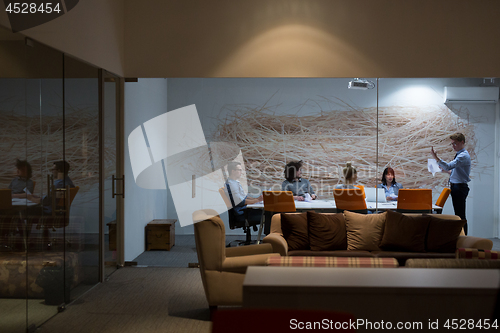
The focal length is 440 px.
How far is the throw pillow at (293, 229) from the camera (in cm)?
458.6
